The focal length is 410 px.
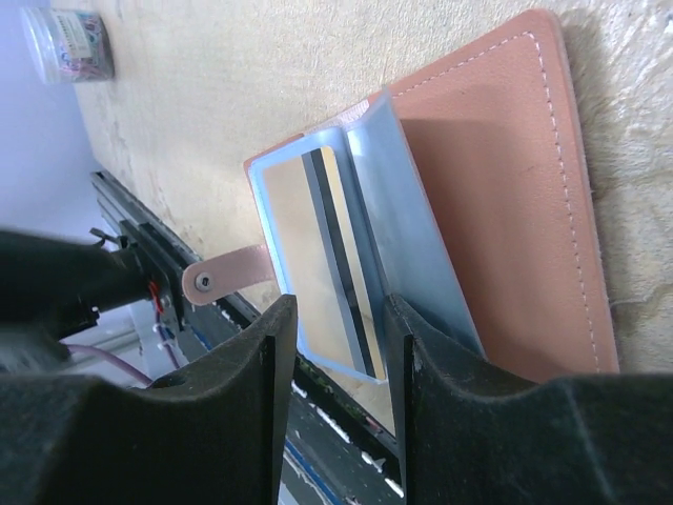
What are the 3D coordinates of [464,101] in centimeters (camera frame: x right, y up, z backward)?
(3.1, 4.0, -10.6)

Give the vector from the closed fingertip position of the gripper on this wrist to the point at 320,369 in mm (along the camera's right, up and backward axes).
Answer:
(-12, -45, -76)

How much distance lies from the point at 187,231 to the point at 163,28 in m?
0.15

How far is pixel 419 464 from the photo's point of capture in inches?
3.14

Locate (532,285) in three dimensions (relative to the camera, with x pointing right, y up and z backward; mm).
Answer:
(49, -7, -106)

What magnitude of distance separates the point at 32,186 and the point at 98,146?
0.14m

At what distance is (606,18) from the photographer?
77 mm

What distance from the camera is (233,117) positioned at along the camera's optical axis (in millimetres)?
212

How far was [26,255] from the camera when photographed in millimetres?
141

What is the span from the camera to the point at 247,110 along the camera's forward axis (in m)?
0.20

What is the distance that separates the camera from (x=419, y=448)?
79 millimetres

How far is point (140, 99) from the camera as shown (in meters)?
0.34

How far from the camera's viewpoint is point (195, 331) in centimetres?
39.9

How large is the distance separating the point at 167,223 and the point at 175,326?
0.12 meters

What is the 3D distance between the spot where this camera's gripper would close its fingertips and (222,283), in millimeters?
95

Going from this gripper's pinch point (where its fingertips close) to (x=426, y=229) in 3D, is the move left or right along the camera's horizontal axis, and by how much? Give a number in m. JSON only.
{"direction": "right", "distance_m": 0.024}

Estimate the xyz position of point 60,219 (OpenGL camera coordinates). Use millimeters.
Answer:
(-454, 62, -654)

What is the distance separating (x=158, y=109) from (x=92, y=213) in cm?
46.6

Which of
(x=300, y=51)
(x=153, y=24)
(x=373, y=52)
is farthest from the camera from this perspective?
(x=153, y=24)

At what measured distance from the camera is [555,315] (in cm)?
10.3

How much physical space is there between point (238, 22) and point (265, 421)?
0.562ft

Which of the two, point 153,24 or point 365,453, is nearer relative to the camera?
point 365,453

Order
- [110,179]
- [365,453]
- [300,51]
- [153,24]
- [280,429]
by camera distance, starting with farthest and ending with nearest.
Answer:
[110,179] > [153,24] > [365,453] > [300,51] > [280,429]

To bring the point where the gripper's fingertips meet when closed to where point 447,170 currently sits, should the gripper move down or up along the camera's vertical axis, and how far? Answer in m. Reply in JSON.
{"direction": "up", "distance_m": 0.040}

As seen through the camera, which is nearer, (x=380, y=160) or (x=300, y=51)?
(x=380, y=160)

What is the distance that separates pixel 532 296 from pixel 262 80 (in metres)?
0.14

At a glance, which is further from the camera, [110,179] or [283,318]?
[110,179]
